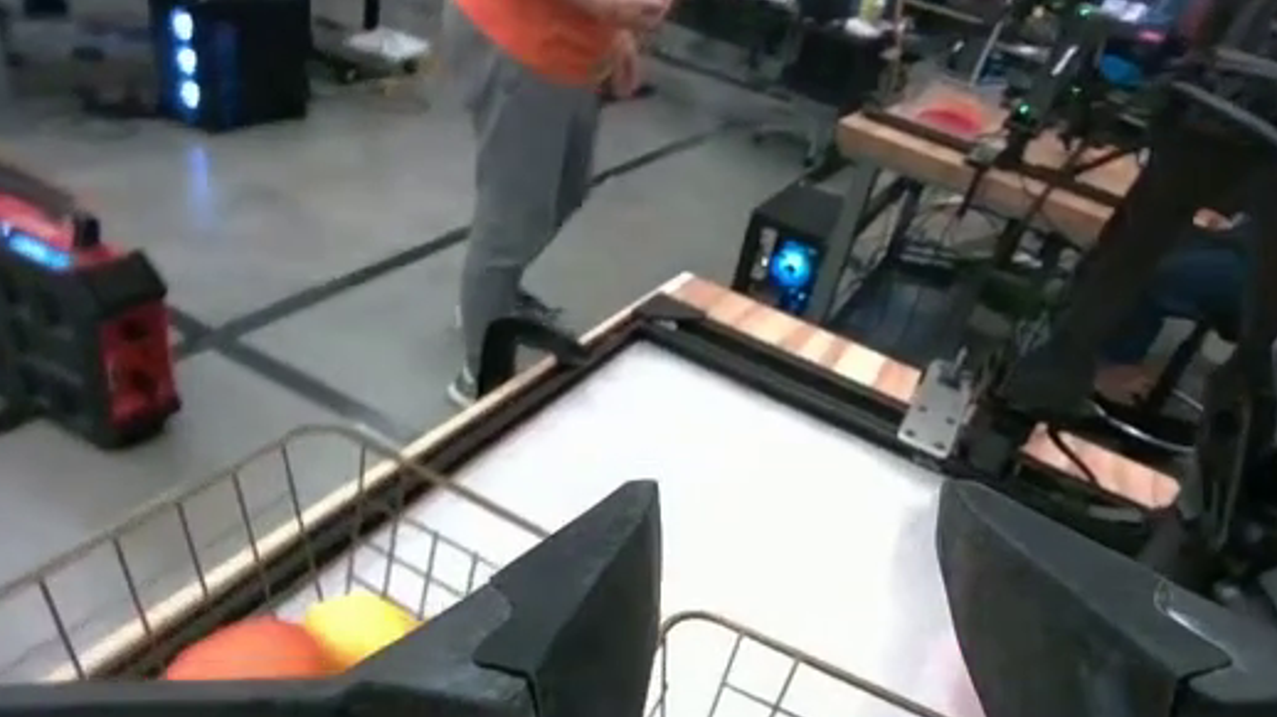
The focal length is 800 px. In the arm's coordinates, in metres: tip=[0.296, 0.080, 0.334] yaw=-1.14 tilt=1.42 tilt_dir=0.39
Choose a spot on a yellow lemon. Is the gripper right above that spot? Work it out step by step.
Yellow lemon: at (356, 622)
Going straight down, the gripper lands: below the image
Gap right in the image ~ -0.137 m
Gap up in the image ~ 0.220 m
Image right, in the arm's axes = (cos(yaw), sin(yaw)) = (cos(-1.14), sin(-1.14)) = (0.418, -0.909)
Image up, in the arm's axes = (-sin(yaw), cos(yaw)) = (0.909, 0.418)
Move = gap right * image right + gap up * image up = -0.137 * (0.418, -0.909) + 0.220 * (0.909, 0.418) = (0.143, 0.216) m
Target = tip + move = (0.296, 0.080) + (0.143, 0.216) = (0.439, 0.296) m
Distance to move = sqrt(0.143**2 + 0.216**2) = 0.259 m
Lined up (within 0.02 m)? 0.259 >= 0.02, so no
